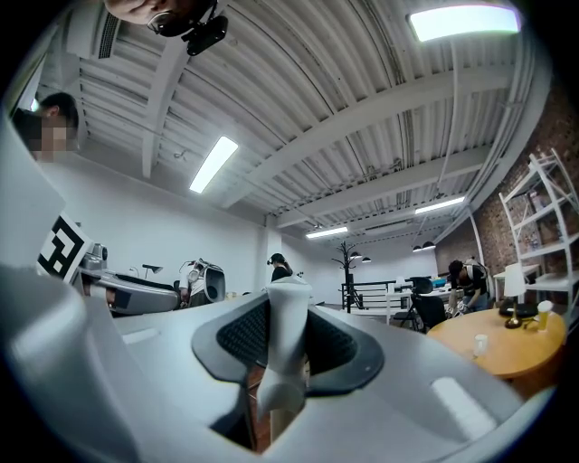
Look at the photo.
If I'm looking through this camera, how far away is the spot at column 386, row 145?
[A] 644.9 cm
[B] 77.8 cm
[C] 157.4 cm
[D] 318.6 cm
C
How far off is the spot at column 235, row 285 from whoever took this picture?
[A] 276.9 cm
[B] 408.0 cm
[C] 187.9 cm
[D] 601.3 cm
A
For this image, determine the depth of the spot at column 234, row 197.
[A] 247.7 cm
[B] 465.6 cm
A
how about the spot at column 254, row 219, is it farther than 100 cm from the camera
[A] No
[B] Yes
B
